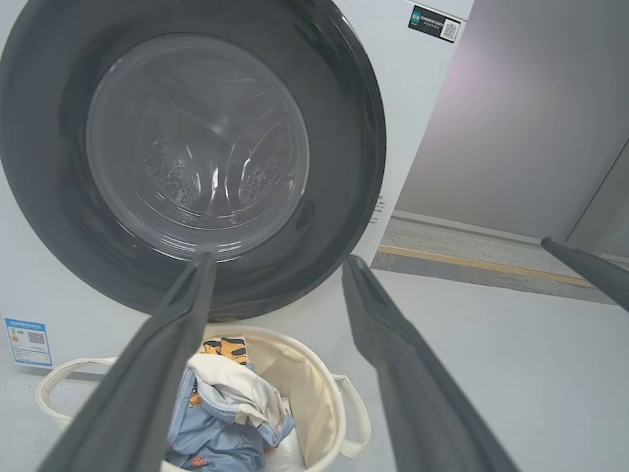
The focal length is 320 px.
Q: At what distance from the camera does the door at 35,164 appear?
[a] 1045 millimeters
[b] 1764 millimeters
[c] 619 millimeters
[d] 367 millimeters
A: [d]
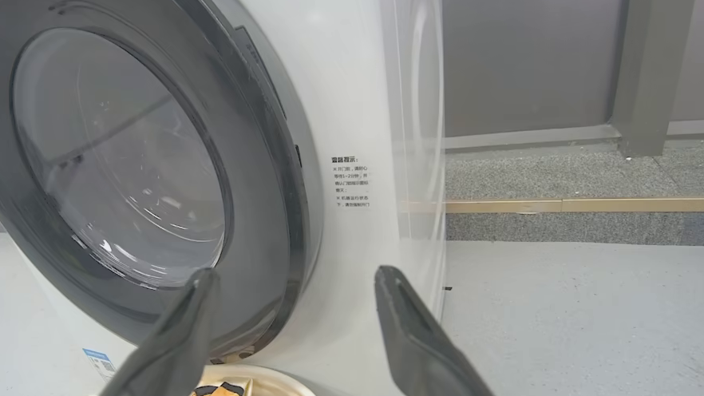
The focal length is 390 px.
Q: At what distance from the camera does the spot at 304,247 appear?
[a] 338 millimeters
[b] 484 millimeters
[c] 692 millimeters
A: [a]
